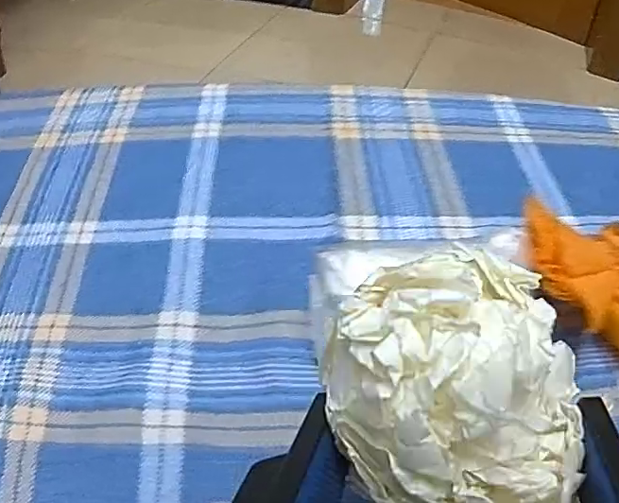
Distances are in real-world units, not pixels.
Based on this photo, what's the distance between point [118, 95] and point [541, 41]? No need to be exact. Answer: 1.72 meters
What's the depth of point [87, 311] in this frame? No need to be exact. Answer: 0.20 meters
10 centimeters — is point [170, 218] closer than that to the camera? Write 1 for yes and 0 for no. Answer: 0
